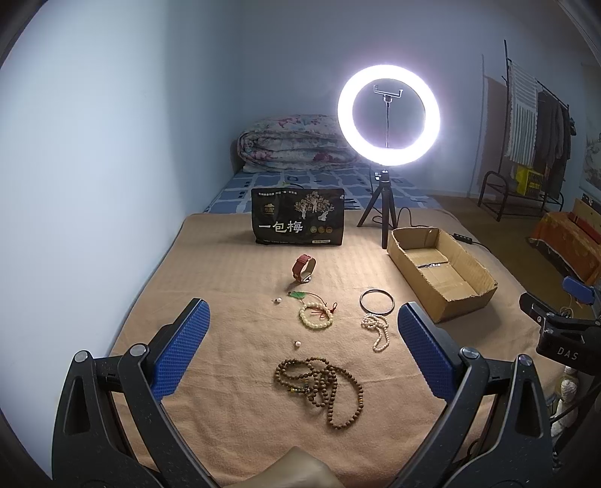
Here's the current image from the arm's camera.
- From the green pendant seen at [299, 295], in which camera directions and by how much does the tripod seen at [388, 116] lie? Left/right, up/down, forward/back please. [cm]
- Right 21.9 centimetres; up 41.3 centimetres; forward 4.0 centimetres.
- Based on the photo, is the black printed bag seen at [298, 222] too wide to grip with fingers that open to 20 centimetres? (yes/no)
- No.
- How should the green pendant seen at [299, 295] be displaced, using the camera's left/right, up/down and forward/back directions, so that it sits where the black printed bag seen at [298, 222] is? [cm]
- Left 0.4 centimetres; up 15.3 centimetres; forward 14.4 centimetres.
